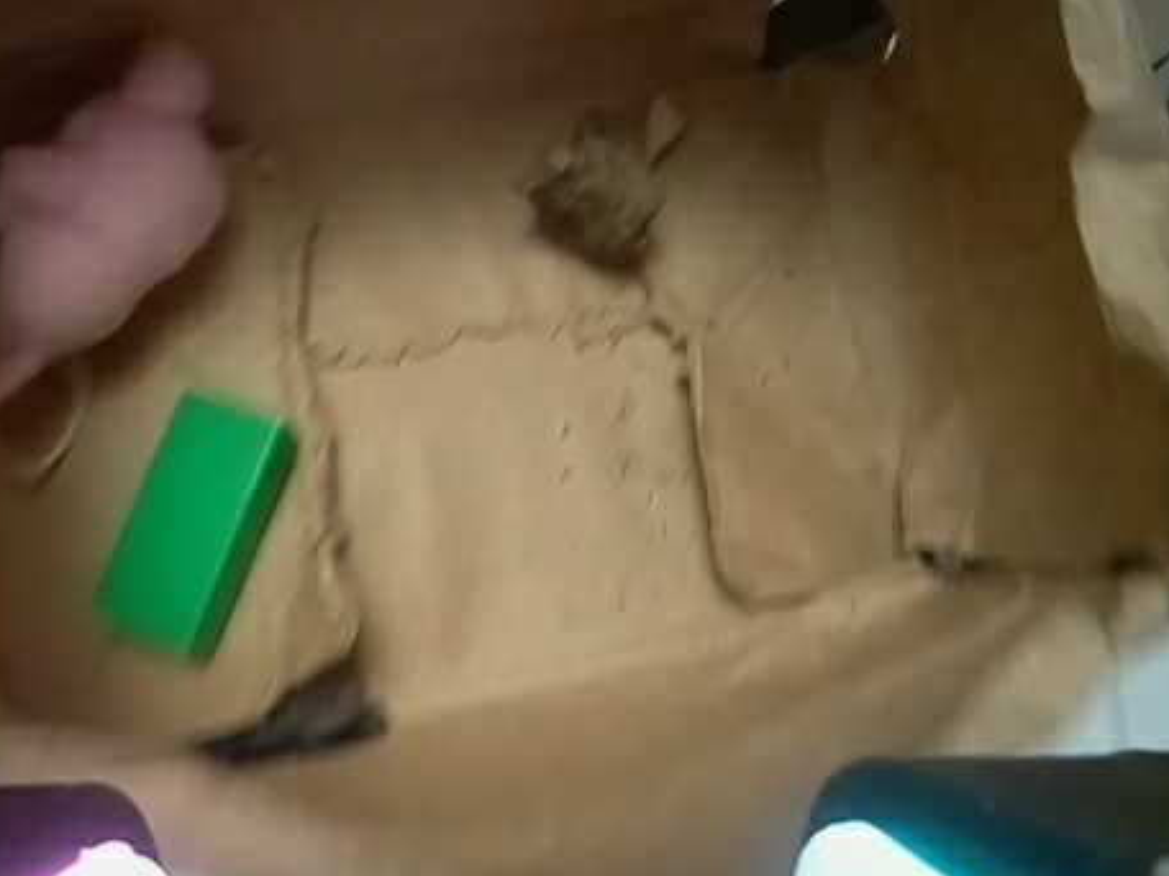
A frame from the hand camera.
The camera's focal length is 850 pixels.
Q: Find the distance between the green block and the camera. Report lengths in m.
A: 0.214 meters
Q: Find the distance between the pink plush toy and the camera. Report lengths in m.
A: 0.204 meters
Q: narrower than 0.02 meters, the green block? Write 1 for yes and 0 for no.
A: 0
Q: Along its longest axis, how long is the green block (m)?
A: 0.068 meters
